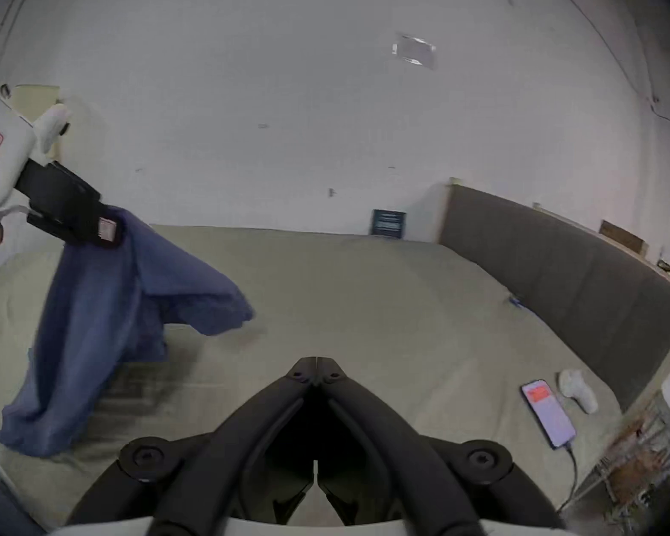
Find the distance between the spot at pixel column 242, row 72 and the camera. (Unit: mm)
778 millimetres.

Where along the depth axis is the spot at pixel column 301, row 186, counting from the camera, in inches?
41.6 inches.

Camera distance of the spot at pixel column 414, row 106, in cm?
96.0 centimetres.

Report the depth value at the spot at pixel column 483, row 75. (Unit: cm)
89.9 centimetres.

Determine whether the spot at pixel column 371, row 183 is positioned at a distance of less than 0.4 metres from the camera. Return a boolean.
False

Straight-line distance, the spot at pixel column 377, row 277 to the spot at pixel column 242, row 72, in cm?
102.9 centimetres.

